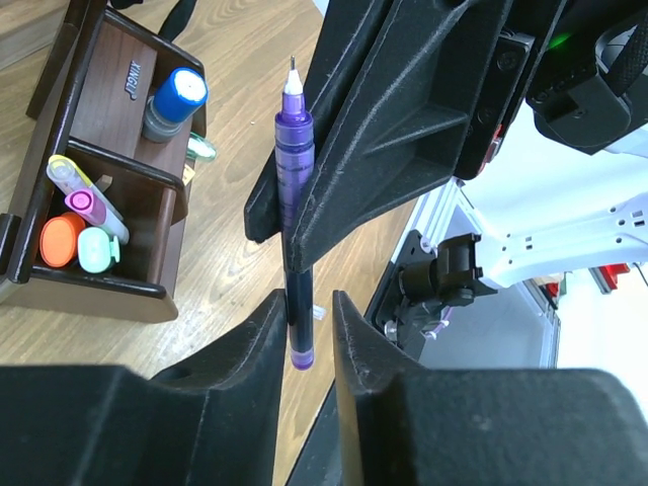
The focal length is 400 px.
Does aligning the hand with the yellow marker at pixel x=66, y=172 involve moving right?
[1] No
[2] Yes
1
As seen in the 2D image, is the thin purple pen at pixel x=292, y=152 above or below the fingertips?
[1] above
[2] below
1
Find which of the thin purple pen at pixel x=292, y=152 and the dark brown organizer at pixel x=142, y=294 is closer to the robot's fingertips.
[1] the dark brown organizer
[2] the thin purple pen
2
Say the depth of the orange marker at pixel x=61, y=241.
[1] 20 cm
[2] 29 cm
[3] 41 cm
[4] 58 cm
1
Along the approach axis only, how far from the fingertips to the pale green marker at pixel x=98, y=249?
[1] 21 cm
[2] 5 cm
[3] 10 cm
2
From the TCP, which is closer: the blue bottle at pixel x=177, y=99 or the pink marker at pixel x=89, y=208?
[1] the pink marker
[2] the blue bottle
1
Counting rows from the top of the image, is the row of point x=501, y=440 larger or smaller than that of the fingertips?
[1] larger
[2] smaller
1
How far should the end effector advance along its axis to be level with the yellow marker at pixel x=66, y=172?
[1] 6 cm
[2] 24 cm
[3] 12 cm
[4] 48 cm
1
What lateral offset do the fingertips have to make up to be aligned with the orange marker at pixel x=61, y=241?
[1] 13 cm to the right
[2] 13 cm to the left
2
